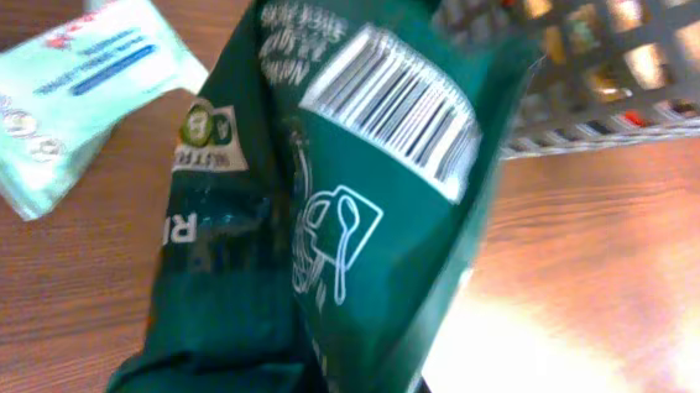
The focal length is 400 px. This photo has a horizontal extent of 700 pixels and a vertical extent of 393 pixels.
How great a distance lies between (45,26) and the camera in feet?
0.80

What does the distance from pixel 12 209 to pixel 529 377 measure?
1.378 feet

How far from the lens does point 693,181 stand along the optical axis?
1.966 feet

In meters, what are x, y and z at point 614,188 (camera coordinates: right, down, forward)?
(0.336, -0.010, 0.491)

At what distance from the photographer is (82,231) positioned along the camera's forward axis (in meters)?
0.23

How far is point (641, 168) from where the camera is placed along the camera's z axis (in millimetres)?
529

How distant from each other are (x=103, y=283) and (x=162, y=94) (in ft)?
0.40

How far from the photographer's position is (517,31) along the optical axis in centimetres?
24.5

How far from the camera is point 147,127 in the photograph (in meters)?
0.26

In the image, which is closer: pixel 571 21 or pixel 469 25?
pixel 571 21

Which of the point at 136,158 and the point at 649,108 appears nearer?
the point at 649,108

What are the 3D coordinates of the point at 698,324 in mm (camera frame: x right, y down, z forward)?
(495, 182, 537)

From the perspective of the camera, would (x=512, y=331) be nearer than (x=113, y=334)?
No

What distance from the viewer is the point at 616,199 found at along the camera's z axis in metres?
0.49

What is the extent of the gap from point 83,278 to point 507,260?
13.43 inches

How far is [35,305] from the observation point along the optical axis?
219 mm

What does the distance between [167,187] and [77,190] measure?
0.154 feet

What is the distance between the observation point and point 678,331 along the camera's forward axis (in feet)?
1.67

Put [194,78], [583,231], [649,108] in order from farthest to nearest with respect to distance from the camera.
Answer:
[583,231] → [194,78] → [649,108]

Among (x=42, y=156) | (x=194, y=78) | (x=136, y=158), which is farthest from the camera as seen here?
(x=194, y=78)

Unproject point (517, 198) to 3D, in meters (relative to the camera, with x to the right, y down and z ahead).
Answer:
(0.173, 0.002, 0.405)

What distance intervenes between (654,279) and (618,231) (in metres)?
0.10

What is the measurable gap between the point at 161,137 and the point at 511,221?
318 mm
